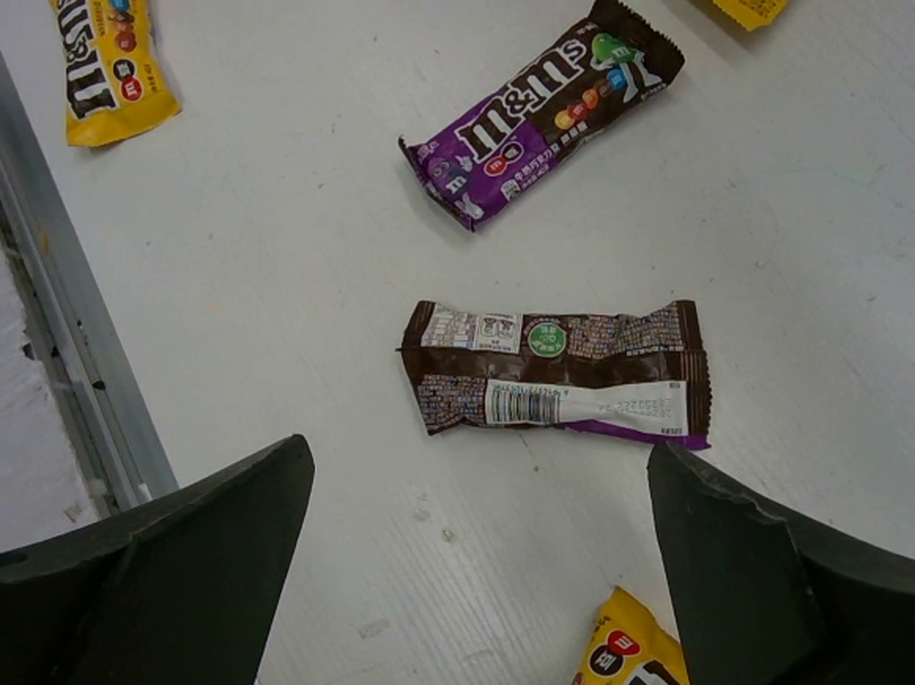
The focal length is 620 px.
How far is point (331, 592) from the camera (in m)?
0.273
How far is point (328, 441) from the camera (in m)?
0.289
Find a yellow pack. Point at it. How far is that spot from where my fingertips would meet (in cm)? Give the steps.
Where the fingertips would meet: at (478, 456), depth ~ 14.9 cm
Yellow pack: at (120, 98), depth ~ 33.8 cm
Ahead = object depth - fingertip depth = 33.8 - 14.9 = 18.9 cm
Right of the fingertips ~ -20.7 cm
Down from the fingertips ~ -17.7 cm
Total distance = sqrt(ahead**2 + right**2 + down**2) = sqrt(18.9**2 + (-20.7)**2 + (-17.7)**2) = 33.2 cm
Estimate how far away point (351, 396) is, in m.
0.291
